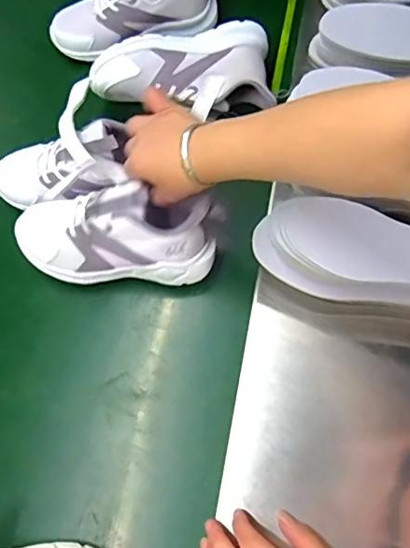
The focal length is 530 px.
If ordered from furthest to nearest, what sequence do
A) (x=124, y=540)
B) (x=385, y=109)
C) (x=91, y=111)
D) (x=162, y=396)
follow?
1. (x=91, y=111)
2. (x=162, y=396)
3. (x=124, y=540)
4. (x=385, y=109)

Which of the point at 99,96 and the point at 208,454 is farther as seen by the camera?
the point at 99,96

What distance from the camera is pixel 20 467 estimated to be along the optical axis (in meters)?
0.504

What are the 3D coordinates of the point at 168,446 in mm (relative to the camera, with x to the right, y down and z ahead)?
(-35, 167, 508)

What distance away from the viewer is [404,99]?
292 mm

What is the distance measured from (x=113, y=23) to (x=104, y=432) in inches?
18.93

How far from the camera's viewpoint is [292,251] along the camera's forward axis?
0.451 meters

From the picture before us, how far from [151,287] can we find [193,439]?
0.164 meters

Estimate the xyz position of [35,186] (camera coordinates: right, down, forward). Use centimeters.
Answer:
(-18.4, -9.5, 58.3)

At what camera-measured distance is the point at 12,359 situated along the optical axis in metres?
0.547

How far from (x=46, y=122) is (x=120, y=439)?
0.391 m

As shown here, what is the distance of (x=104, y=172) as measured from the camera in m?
0.535

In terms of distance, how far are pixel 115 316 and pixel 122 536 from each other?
0.705ft

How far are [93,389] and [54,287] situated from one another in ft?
0.419

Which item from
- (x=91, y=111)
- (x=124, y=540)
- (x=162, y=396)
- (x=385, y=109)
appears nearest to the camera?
(x=385, y=109)

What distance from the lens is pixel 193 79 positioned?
0.603m

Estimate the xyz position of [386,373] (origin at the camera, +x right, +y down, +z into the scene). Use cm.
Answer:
(23.4, 12.9, 67.7)

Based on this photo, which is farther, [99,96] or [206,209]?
[99,96]

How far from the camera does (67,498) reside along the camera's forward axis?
1.620 feet

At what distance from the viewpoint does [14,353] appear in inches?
21.70

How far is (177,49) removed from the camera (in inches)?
23.59

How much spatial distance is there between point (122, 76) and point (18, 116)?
154mm

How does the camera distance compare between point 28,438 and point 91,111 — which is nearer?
point 28,438
